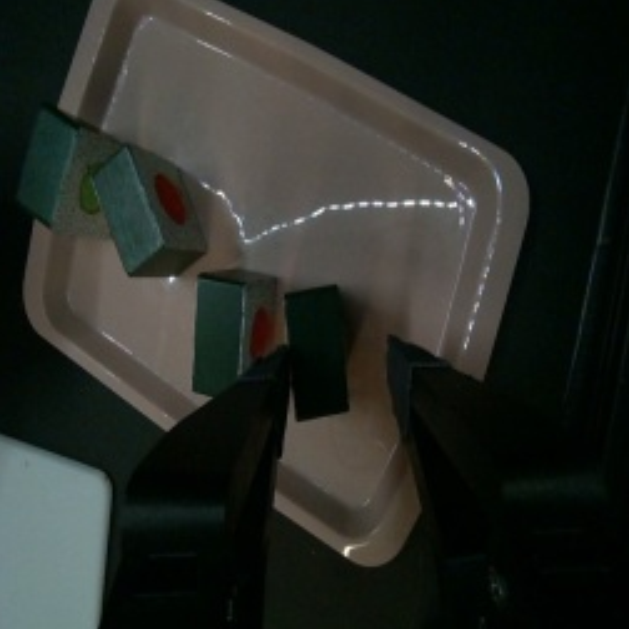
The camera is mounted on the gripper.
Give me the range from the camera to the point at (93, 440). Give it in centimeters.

Approximately 21.1 cm.

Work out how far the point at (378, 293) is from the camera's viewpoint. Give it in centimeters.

Approximately 17.6 cm.

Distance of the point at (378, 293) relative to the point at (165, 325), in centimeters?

Approximately 10.8 cm.

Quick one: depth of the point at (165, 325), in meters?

Approximately 0.199 m.

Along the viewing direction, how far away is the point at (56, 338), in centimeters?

Approximately 20.1 cm.

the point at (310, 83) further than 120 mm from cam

Yep.

